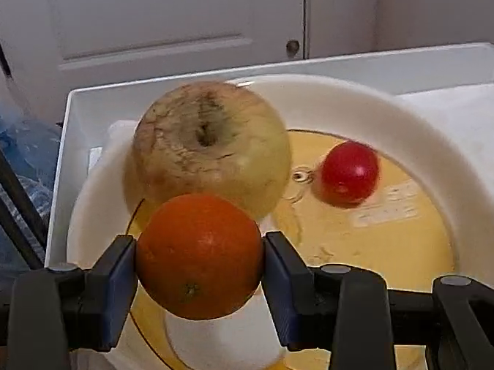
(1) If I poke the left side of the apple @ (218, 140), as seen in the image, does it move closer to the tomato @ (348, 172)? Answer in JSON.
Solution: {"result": "yes"}
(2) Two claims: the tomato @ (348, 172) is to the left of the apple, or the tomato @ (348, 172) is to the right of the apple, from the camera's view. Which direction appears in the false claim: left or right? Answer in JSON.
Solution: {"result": "left"}
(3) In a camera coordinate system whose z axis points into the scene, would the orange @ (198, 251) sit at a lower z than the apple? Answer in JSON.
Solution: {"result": "yes"}
